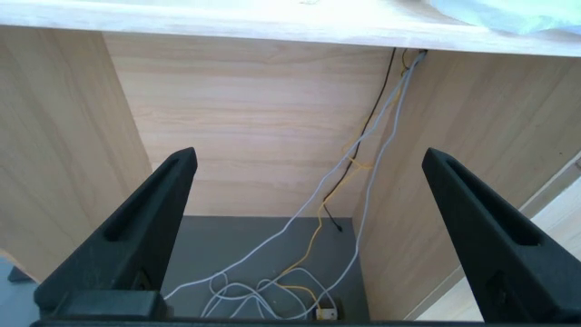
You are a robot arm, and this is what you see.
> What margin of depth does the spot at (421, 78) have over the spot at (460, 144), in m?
0.126 m
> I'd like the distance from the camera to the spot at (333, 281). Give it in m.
1.020 m
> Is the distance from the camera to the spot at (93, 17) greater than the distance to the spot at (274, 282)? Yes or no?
no
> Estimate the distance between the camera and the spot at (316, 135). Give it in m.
0.871 m
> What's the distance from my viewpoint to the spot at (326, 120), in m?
0.833 m
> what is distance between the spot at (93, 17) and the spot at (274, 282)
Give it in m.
0.934 m
